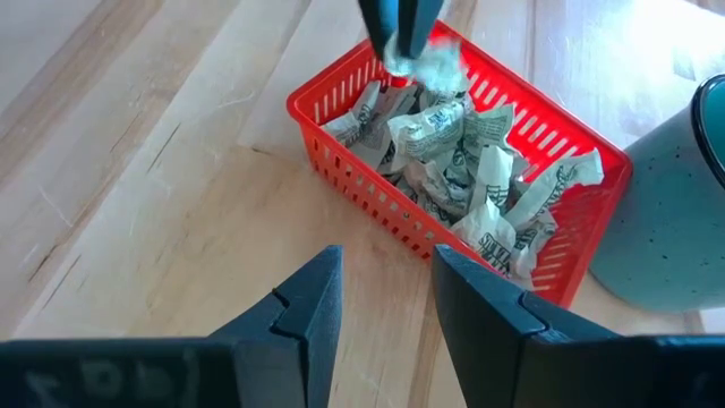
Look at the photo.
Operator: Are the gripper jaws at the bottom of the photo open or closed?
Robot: Open
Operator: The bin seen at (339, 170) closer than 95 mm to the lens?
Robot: no
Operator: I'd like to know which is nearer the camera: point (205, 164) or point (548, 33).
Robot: point (205, 164)
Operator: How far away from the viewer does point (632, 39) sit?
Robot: 344 mm
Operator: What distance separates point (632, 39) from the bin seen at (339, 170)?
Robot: 342 mm
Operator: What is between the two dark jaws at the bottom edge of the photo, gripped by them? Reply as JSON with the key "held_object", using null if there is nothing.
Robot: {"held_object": null}
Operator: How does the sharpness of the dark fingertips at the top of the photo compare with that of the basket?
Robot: The fingertips at the top look blurrier than the basket.
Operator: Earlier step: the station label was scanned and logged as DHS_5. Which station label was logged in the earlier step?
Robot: DHS_5
